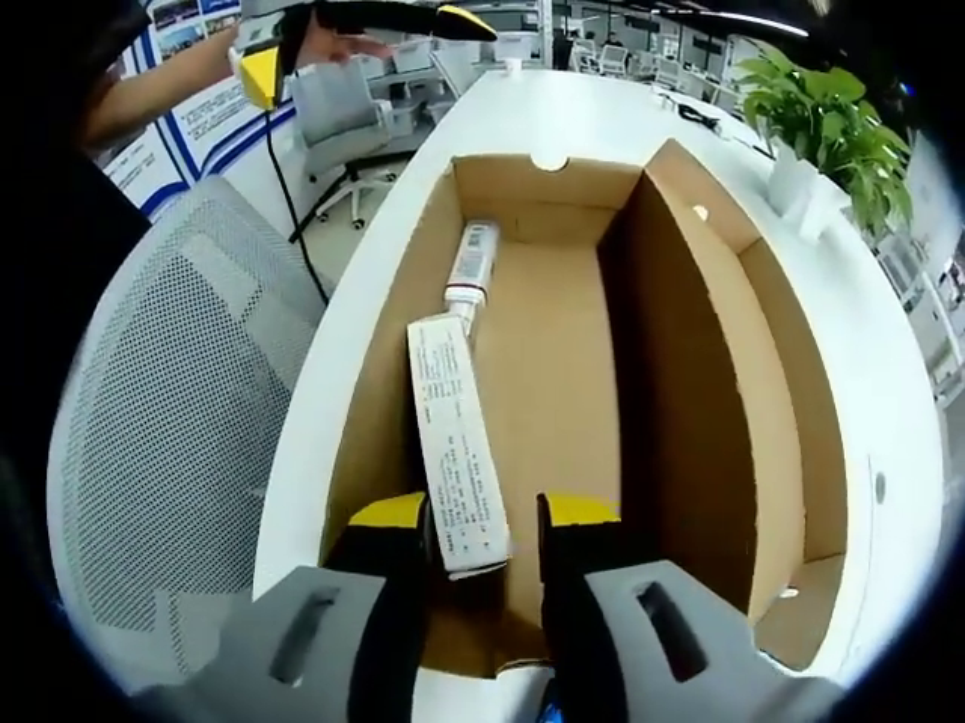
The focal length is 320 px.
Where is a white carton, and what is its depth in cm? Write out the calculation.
Position in the image: (459, 436)
Edge pixels: (423, 452), (488, 439)
Size in the image = sqrt((488 - 423)**2 + (452 - 439)**2) = 66 px
Real size ~ 2.6 cm
Distance from the camera = focal length * real size / size in the image = 320 * 2.6 / 66 = 12.6 cm
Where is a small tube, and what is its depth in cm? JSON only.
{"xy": [472, 258], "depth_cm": 22.8}
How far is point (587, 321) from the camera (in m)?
0.23
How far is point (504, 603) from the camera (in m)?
0.14
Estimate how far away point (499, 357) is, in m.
0.22
